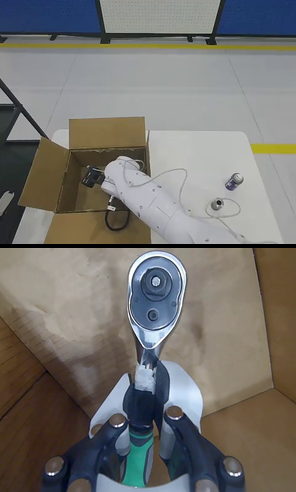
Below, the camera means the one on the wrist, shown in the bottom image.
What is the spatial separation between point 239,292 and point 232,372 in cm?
8.7

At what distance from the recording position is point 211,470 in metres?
0.063

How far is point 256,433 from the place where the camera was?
0.173m

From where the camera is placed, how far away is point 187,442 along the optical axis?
0.072m

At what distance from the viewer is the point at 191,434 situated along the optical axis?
75mm

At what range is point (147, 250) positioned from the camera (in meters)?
0.131

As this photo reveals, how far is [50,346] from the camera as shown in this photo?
161 mm

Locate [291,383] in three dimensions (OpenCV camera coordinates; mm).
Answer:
(142, 14, 162)

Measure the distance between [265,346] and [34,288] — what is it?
0.741ft

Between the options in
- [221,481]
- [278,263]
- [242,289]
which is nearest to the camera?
[221,481]

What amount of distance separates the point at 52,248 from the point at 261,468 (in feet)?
0.820

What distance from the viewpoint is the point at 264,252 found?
0.115 m

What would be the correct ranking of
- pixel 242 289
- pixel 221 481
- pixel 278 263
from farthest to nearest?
pixel 242 289
pixel 278 263
pixel 221 481

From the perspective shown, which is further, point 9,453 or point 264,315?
point 264,315

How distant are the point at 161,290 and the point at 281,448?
174 millimetres

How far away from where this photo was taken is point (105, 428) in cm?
8.1

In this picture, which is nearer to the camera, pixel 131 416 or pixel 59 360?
pixel 131 416

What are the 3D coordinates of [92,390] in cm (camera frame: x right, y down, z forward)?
(-6.1, 2.5, 18.9)

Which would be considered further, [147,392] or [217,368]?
[217,368]

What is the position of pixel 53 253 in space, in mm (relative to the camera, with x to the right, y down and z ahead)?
(-73, -88, 127)

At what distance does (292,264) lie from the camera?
0.099 meters

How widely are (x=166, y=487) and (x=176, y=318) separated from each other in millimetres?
75

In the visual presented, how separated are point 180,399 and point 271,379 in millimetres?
169
